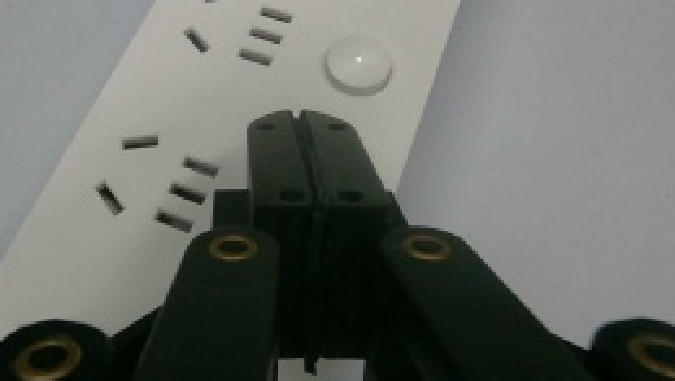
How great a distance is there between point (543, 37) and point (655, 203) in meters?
0.057

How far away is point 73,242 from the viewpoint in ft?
0.349

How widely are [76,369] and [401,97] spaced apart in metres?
0.091

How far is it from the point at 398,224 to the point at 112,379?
0.156ft

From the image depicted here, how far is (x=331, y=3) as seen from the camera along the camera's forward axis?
13.6cm

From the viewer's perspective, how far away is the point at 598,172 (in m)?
0.161

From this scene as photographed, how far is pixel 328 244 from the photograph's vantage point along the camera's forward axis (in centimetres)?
8.4

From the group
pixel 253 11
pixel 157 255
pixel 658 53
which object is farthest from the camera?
pixel 658 53

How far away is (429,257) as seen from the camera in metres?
0.079

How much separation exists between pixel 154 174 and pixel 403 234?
0.058 meters

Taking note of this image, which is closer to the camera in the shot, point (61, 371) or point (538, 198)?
point (61, 371)

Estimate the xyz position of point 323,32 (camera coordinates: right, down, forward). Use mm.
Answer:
(-4, -37, 133)

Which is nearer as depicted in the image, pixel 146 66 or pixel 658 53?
pixel 146 66

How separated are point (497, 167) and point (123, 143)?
98mm

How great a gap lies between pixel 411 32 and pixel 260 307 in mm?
90

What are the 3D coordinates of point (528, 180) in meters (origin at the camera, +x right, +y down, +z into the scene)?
(0.050, -0.003, 0.158)

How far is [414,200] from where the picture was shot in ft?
0.499

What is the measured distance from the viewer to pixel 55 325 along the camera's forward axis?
62 millimetres

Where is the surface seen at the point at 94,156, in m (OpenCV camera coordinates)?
(-0.052, -0.007, 0.114)

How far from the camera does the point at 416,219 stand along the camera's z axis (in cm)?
15.0

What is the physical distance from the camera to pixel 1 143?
0.144 meters

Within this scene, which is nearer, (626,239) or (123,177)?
(123,177)

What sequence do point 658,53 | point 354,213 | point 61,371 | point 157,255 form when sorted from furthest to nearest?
point 658,53 → point 157,255 → point 354,213 → point 61,371
